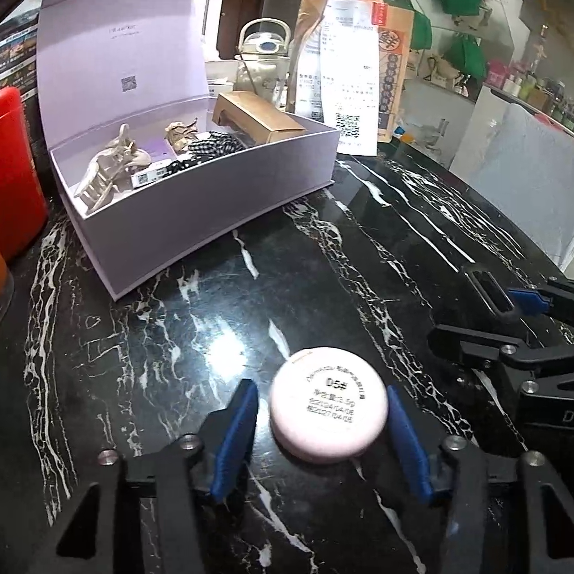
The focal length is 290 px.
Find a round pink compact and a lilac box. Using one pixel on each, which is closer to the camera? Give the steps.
Round pink compact: pixel (329, 401), depth ~ 10.4 cm
Lilac box: pixel (248, 182), depth ~ 18.0 cm
Compare the depths: 10.4 < 18.0
Closer: round pink compact
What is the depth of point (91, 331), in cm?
12.7
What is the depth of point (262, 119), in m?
0.208
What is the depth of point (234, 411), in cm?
9.4
